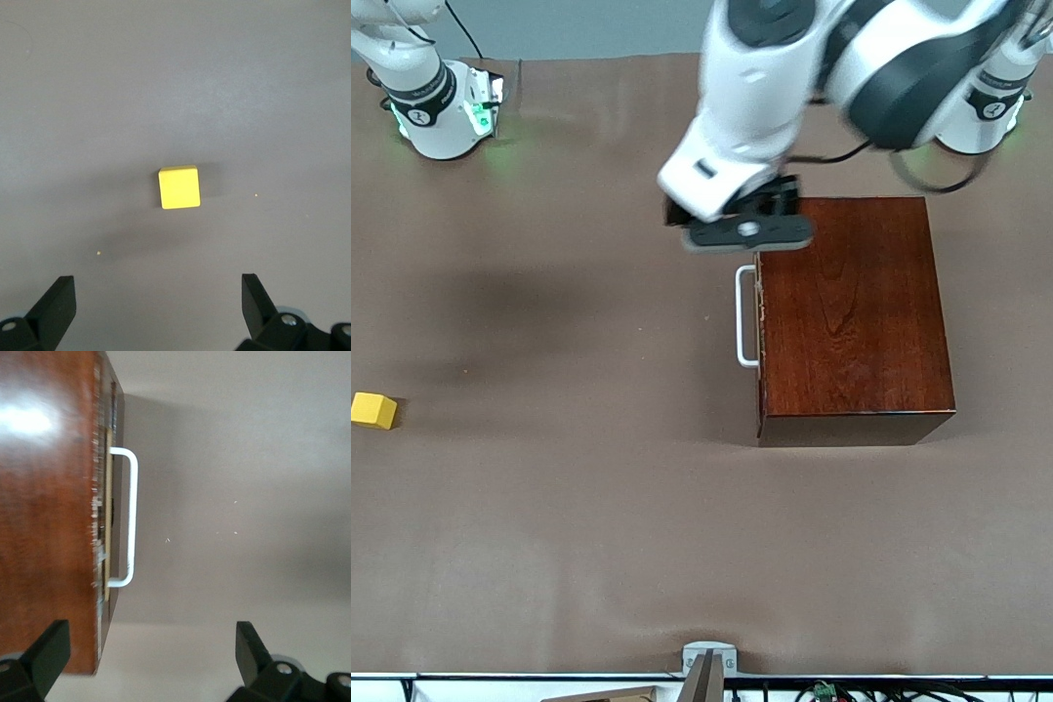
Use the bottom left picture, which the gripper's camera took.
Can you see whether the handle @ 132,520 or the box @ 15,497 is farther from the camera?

The handle is deeper.

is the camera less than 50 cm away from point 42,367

Yes.

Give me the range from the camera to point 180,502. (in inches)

The depth is 19.5 in.

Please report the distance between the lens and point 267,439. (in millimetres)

It's 481 mm away.

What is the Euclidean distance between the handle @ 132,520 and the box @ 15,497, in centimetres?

About 12.5 cm apart.

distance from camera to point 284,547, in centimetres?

Roughly 52.5 cm.

